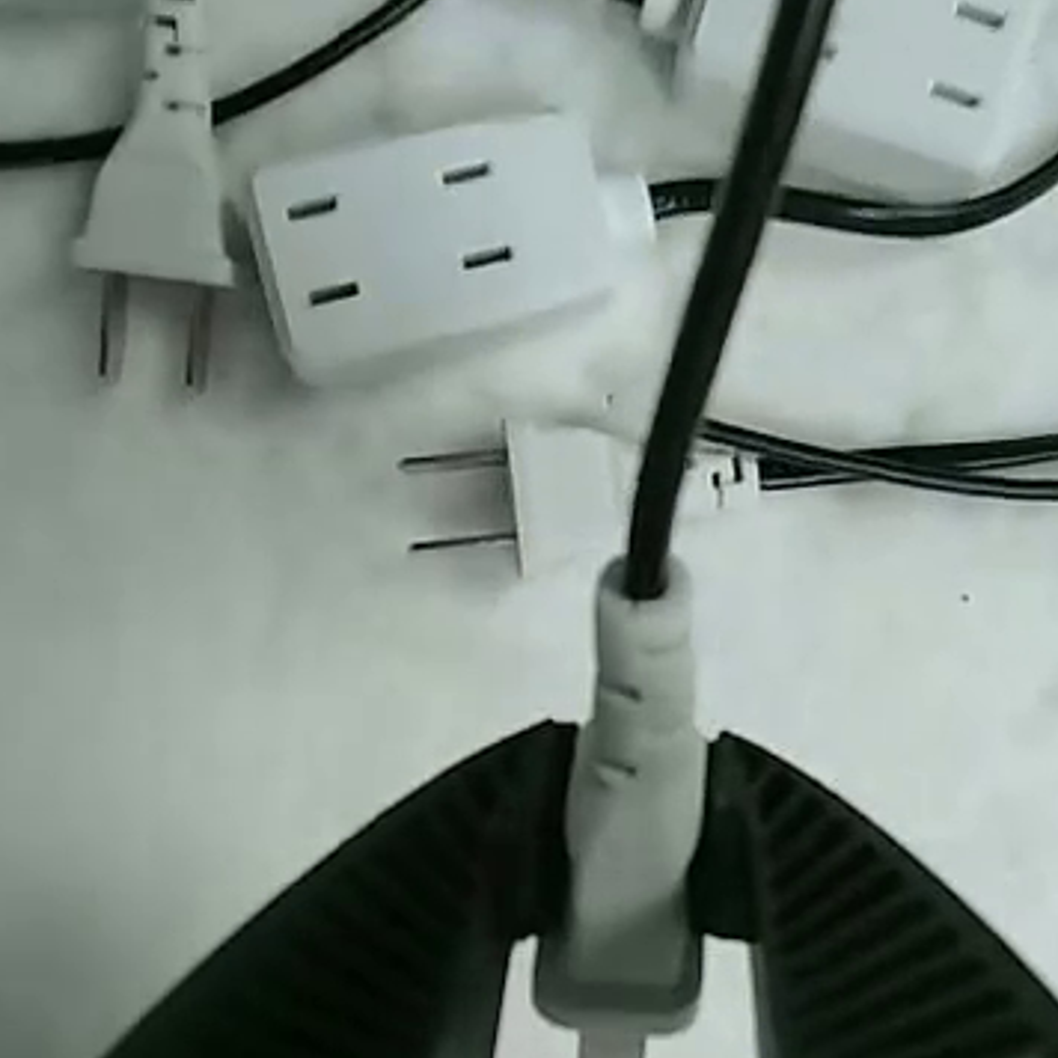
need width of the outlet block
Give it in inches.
1.2 in

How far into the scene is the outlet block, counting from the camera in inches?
7.4 in

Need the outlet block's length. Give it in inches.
2.2 in

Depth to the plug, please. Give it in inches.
4.9 in

